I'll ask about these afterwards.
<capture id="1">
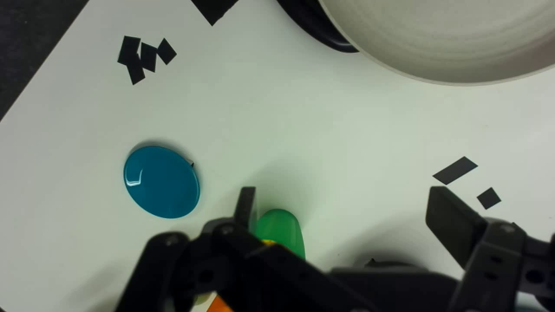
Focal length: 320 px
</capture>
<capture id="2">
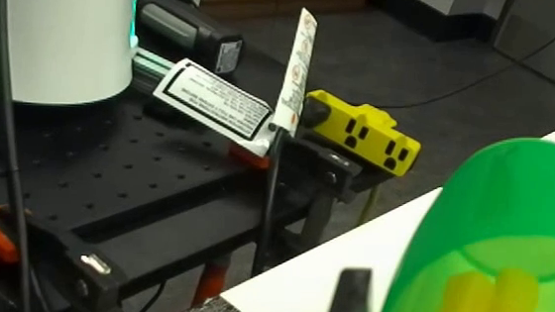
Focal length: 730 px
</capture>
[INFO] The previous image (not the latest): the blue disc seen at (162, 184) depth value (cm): 39
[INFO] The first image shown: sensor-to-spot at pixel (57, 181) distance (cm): 42
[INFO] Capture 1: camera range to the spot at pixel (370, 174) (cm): 35
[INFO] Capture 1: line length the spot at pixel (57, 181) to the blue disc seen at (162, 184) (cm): 15
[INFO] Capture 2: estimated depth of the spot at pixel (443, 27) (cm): 375
